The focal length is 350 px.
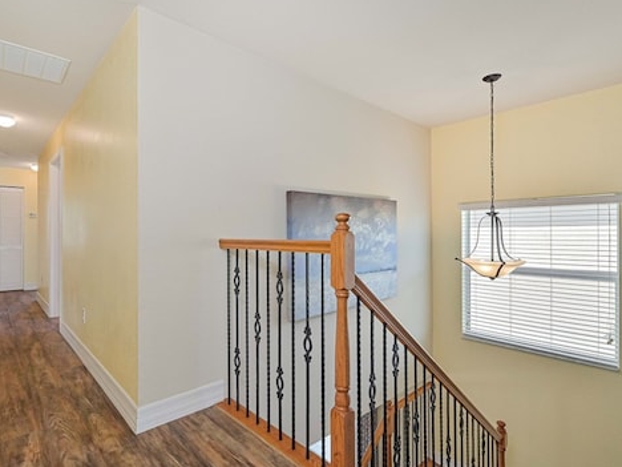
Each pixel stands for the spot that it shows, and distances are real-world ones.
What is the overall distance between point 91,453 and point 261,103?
2.45 m

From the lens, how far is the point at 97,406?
6.85 feet

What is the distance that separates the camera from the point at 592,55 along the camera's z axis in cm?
293

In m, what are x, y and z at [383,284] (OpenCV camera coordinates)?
(0.74, 0.54, 3.79)

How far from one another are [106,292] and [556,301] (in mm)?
4237

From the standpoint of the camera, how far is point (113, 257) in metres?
2.22

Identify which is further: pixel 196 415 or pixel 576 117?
pixel 576 117

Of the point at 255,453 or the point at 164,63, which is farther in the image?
the point at 164,63

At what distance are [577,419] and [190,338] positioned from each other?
3.82 meters

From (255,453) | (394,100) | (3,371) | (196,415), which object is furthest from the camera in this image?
(394,100)

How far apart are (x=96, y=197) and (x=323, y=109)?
2.05 meters

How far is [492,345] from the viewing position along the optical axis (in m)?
4.19

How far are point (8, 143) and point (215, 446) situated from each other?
515cm

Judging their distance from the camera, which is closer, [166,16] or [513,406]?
[166,16]

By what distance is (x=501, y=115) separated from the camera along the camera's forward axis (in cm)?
416

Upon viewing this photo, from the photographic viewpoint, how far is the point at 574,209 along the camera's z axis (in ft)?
12.4

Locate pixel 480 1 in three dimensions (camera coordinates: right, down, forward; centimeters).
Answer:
(96, -134, 220)

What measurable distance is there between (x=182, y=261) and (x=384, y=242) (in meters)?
2.32

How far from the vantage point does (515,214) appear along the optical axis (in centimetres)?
414

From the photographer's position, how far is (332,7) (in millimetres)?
2137

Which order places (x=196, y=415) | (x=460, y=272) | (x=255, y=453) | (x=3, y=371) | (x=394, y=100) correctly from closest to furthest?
(x=255, y=453) < (x=196, y=415) < (x=3, y=371) < (x=394, y=100) < (x=460, y=272)

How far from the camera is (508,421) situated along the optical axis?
4001 mm

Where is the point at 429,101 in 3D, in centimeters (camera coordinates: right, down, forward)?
(118, -133, 375)
